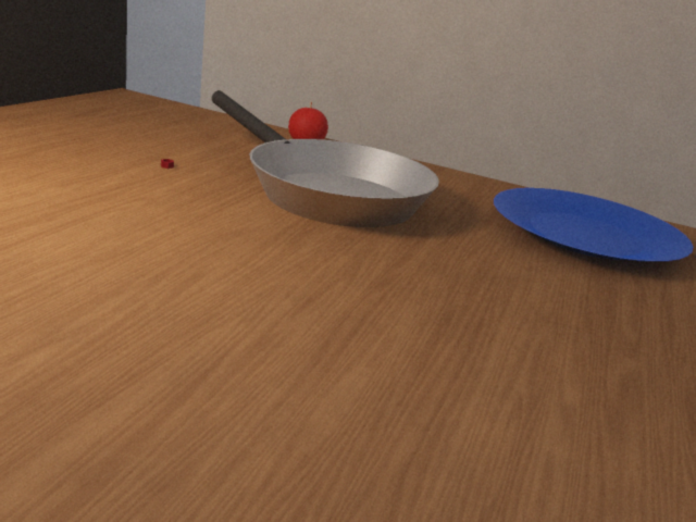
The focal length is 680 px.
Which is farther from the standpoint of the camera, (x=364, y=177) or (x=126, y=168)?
(x=364, y=177)

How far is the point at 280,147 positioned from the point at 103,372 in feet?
1.686

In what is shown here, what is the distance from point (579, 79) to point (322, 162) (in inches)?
23.15

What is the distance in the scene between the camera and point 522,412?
49.2 centimetres

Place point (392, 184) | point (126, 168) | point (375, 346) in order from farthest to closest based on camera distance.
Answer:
point (392, 184)
point (126, 168)
point (375, 346)

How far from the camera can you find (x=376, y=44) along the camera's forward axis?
1.376 m

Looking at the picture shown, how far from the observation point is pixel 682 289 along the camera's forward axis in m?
0.757

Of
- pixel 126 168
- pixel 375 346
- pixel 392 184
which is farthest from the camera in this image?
pixel 392 184

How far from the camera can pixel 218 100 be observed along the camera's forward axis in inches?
39.61

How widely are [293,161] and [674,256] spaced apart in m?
0.497

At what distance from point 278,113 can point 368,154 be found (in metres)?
0.608

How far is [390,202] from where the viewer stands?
768mm

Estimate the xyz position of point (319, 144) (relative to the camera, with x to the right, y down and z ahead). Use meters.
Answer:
(-0.041, -0.165, 0.954)

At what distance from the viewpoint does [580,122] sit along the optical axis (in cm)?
127.9

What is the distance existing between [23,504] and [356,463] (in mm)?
185

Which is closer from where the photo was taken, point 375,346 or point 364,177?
point 375,346

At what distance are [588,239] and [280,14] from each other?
88.3 centimetres

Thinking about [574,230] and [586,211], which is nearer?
[574,230]

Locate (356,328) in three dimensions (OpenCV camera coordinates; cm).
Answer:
(0.7, 5.7, 56.9)

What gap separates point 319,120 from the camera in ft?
3.485

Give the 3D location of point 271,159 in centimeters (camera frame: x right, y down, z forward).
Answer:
(-10.2, -13.5, 89.8)

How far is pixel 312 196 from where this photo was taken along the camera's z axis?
758 millimetres

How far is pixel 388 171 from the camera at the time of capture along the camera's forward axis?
3.092ft
